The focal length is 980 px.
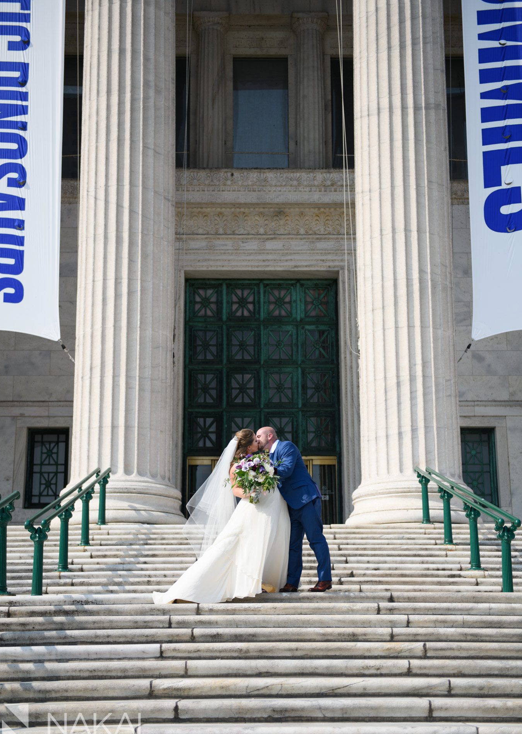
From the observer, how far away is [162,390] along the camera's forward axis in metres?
16.4

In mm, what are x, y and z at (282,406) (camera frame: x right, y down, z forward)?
(473, 898, 22026)

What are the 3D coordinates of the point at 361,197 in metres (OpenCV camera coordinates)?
(1.72, -2.92, 16.87)

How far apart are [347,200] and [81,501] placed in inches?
402

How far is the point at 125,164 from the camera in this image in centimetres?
1676

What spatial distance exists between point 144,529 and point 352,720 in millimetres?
6927

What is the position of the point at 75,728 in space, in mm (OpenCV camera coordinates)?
(-1463, 2854, 7718)

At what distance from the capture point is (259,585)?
10.3m

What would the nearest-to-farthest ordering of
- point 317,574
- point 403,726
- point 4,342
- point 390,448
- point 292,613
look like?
point 403,726 < point 292,613 < point 317,574 < point 390,448 < point 4,342

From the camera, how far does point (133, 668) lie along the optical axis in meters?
8.70

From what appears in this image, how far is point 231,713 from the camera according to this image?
7.95m

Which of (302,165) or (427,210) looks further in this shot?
(302,165)

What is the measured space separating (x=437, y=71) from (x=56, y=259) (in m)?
7.27

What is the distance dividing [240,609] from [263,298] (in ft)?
43.9

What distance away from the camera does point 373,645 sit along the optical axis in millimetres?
9039

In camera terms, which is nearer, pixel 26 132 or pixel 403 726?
pixel 403 726

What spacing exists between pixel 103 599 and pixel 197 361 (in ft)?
40.0

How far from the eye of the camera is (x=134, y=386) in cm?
1602

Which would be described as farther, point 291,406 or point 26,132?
point 291,406

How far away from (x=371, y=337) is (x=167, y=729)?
949 cm

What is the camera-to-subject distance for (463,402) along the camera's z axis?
21.9m

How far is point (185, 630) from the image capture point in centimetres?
929

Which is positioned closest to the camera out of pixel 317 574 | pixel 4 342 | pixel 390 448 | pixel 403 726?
pixel 403 726
